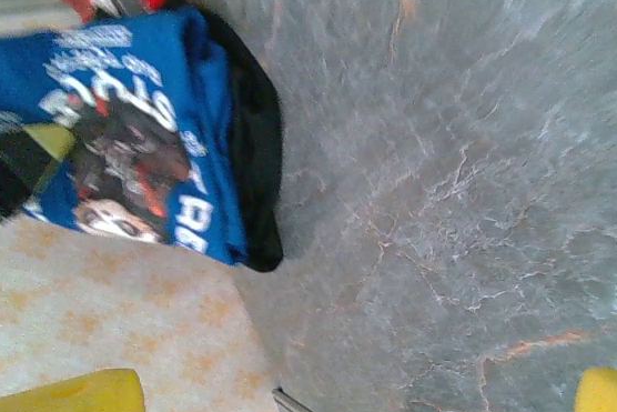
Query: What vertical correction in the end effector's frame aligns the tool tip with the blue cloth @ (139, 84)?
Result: 1.0 inches up
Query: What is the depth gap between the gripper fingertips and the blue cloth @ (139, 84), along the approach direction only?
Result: 10.6 inches
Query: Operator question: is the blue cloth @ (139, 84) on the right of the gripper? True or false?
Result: False
